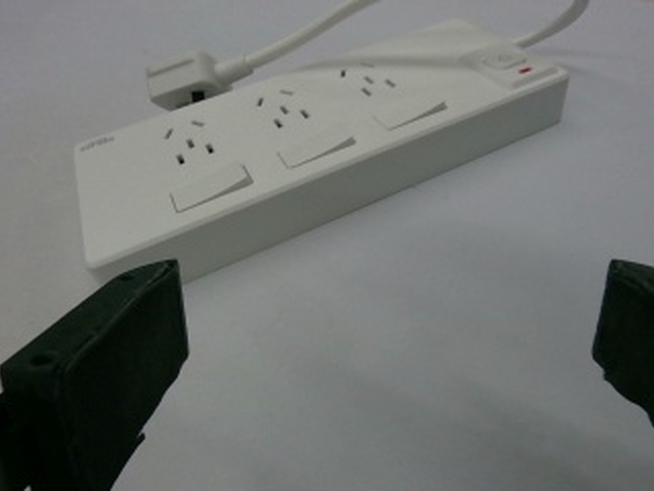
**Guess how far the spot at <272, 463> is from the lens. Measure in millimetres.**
122 mm

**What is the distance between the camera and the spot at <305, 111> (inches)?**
7.8 in

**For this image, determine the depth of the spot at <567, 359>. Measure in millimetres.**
129 mm

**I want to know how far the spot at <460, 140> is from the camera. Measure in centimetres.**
18.7 cm

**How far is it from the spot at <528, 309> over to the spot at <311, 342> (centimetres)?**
7.2 cm

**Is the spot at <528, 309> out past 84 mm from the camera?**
Yep

